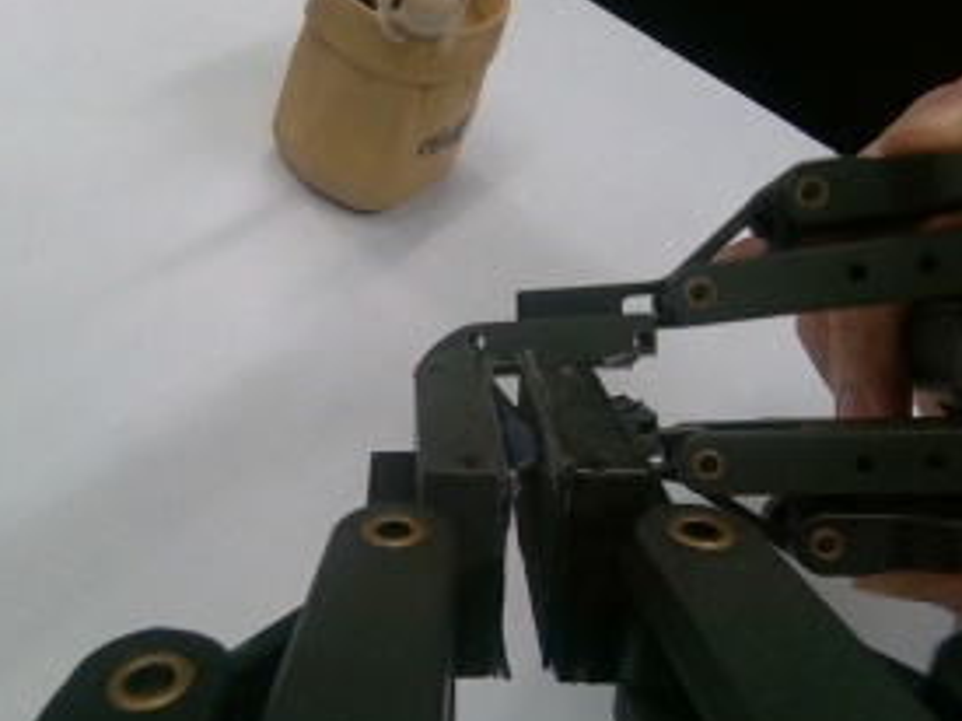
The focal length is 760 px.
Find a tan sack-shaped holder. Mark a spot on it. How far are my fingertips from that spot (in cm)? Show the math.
Where the fingertips would meet: pixel (487, 456), depth ≈ 11.4 cm
Tan sack-shaped holder: pixel (379, 96), depth ≈ 27.0 cm
Forward = object depth − fingertip depth = 27.0 − 11.4 = 15.6 cm
Right of the fingertips ≈ -2.5 cm
Down from the fingertips ≈ -11.8 cm
Straight-line distance = √(forward² + right² + down²) = √(15.6² + (-2.5)² + (-11.8)²) = 19.7 cm
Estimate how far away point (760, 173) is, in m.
0.410
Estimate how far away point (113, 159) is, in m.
0.291
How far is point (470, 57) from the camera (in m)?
0.271
